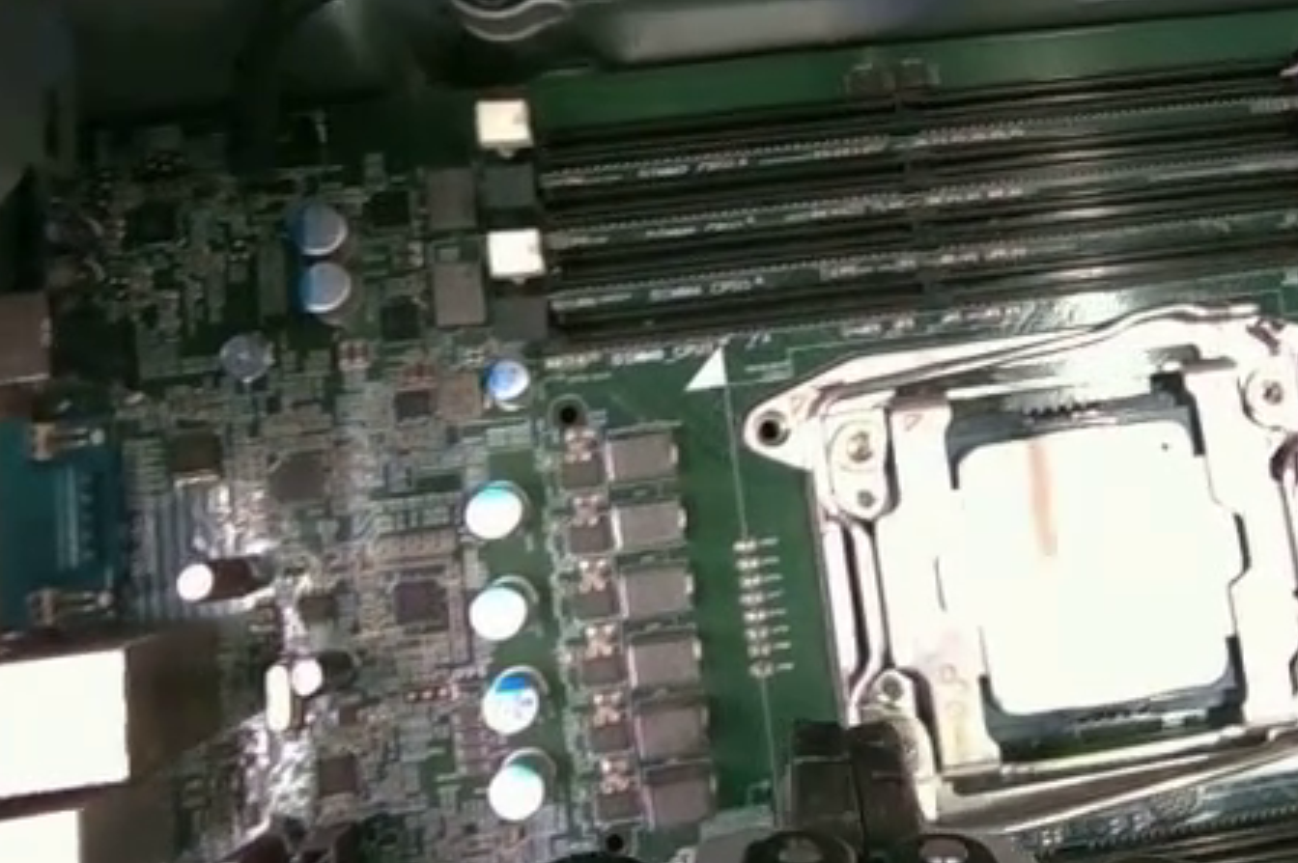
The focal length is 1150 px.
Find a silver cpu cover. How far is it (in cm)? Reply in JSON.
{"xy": [1079, 545], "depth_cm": 18.0}
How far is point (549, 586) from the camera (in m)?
0.180
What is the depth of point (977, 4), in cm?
19.4
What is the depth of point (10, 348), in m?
0.155
